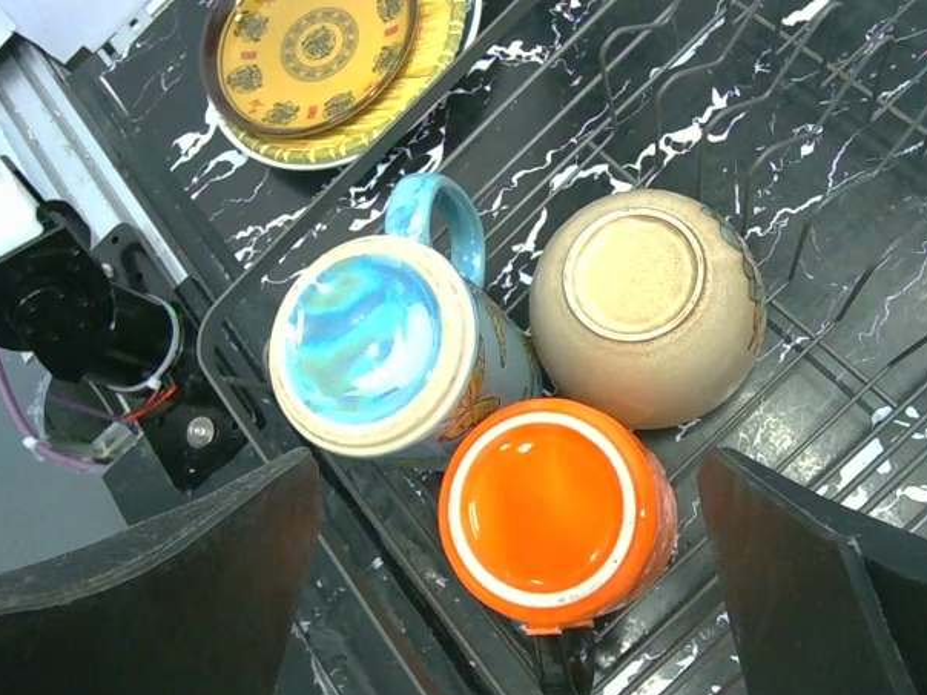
<question>In the picture, would the orange mug near (557, 502) be moved right or left to get to the blue patterned mug near (402, 356)?</question>
<answer>left</answer>
<question>Down or up in the picture: which way must the orange mug near (557, 502) go to end up at the blue patterned mug near (402, 356)?</question>
<answer>up</answer>
<question>Is it true that advancing the gripper 20 mm would make its fingertips overshoot the orange mug near (557, 502)?</question>
<answer>nope</answer>
